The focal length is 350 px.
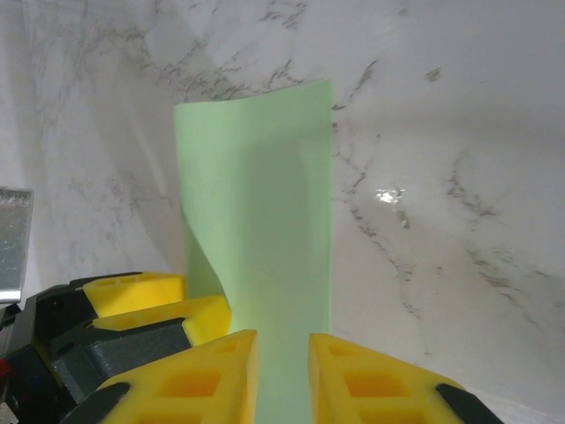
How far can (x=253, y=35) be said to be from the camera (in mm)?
151

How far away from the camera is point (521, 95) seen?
3.31 inches

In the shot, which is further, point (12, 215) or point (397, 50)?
point (12, 215)

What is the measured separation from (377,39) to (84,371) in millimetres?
154

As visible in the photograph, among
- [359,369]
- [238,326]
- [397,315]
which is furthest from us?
[238,326]

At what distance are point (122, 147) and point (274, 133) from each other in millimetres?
180

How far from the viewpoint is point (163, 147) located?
8.85 inches

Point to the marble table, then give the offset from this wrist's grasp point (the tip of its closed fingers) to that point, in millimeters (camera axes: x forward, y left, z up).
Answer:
[450,168], offset (5, -47, 49)

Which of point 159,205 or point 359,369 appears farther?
point 159,205

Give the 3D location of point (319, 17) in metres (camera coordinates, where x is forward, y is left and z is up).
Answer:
(0.125, -0.013, 0.071)

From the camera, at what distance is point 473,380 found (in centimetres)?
10.0

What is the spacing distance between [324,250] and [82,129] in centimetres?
32.4

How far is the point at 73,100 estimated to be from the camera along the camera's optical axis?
1.191ft

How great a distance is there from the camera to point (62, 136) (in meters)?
0.419

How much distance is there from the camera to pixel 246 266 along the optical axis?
174 millimetres

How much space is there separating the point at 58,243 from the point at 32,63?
26.1 cm

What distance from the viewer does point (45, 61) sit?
1.422 ft

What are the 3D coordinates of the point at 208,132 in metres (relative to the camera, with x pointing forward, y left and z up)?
(0.185, 0.039, 0.044)
